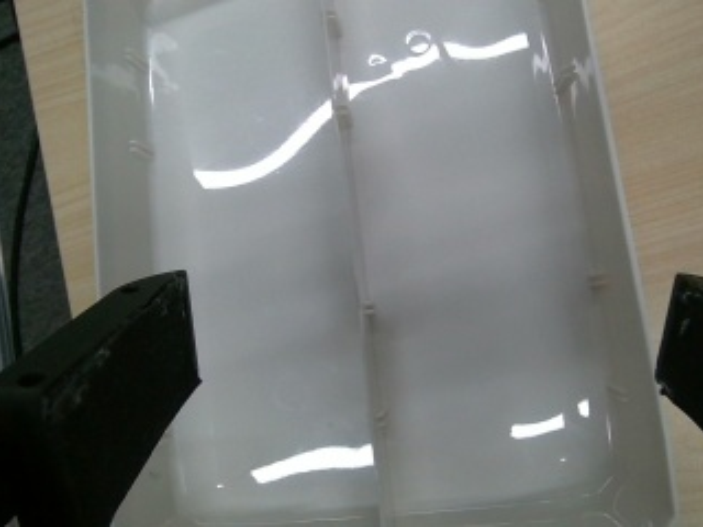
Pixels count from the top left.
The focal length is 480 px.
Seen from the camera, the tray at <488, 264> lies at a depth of 17.4 cm.
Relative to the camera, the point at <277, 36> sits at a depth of 19.8 cm.
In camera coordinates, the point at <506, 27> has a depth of 18.1 cm.
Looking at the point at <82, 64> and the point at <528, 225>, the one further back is the point at <82, 64>.
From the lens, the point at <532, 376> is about 16.7 cm away.
